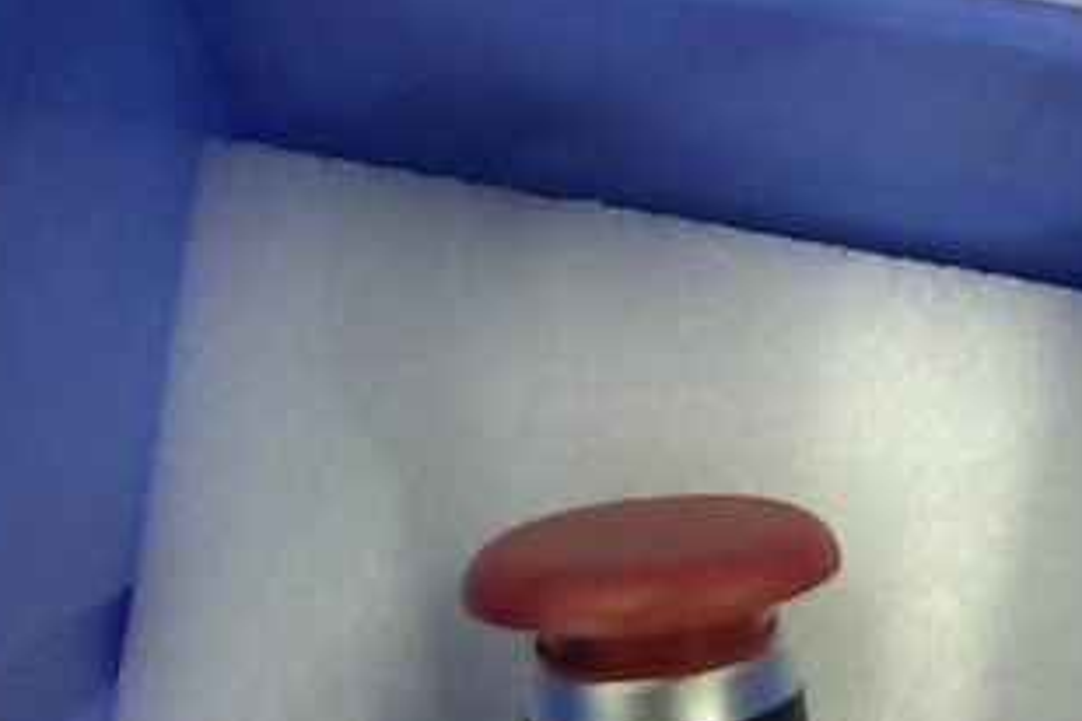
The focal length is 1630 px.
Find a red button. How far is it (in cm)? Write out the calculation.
Position in the image: (635, 589)
Edges: (469, 608), (834, 567)
Apparent size = √((834 − 469)² + (608 − 567)²) = 367 px
Real size ≈ 3.7 cm
Distance from the camera = focal length × real size ÷ apparent size = 1630 × 3.7 ÷ 367 = 16.4 cm
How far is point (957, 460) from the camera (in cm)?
19.0
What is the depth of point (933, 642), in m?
0.191
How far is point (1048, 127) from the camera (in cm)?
16.2
